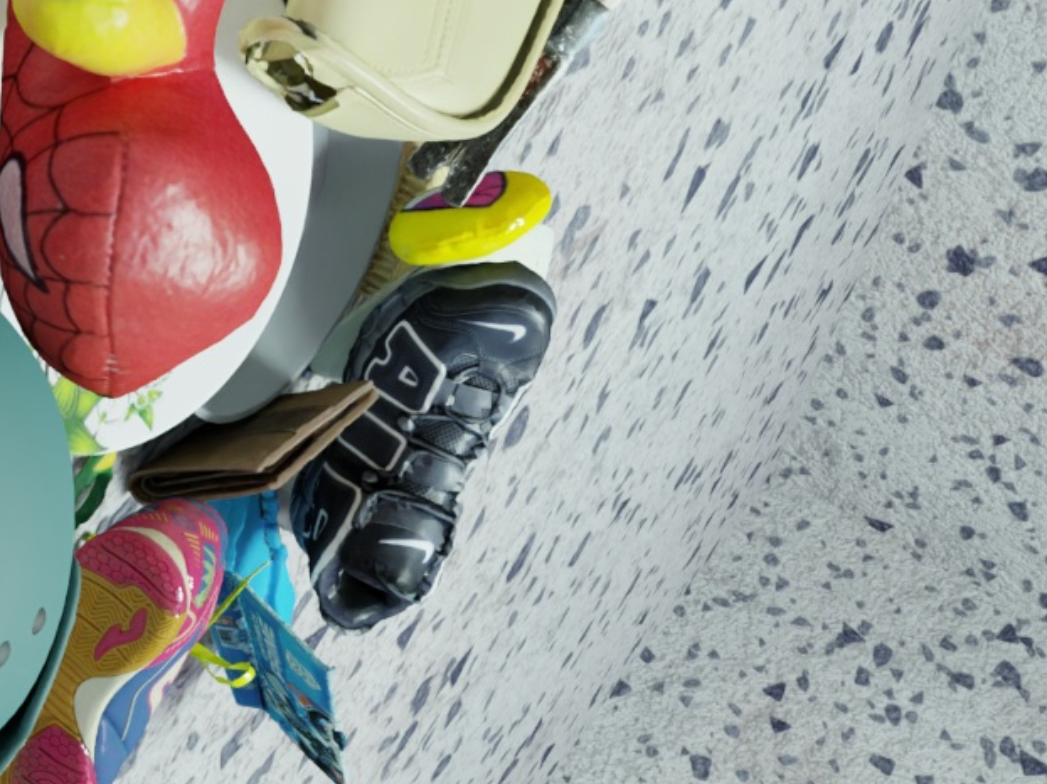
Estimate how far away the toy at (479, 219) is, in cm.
85.7
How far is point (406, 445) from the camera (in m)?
0.836
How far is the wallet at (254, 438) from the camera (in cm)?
84.7
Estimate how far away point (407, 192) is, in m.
0.913
